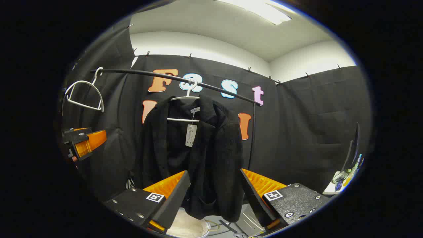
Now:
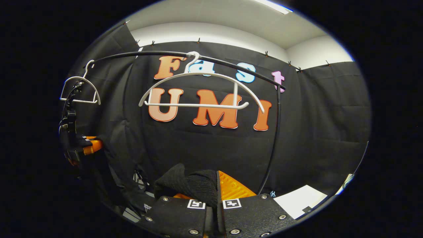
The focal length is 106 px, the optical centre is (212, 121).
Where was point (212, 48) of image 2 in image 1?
[201, 64]
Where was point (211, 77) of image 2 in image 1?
[199, 93]
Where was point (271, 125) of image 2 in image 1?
[250, 134]
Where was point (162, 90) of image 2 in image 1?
[155, 103]
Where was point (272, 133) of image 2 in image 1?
[250, 141]
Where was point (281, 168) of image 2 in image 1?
[263, 172]
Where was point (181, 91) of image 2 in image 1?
hidden
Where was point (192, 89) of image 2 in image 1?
hidden
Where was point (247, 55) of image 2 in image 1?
[231, 72]
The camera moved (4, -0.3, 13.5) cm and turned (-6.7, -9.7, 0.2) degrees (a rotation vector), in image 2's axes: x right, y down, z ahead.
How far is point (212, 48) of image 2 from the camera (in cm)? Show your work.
Same point in image 1: (201, 64)
Lens distortion: too large to triangulate
Depth ≈ 88.8 cm
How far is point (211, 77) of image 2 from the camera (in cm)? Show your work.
Same point in image 1: (199, 93)
Lens distortion: too large to triangulate
Depth ≈ 88.7 cm
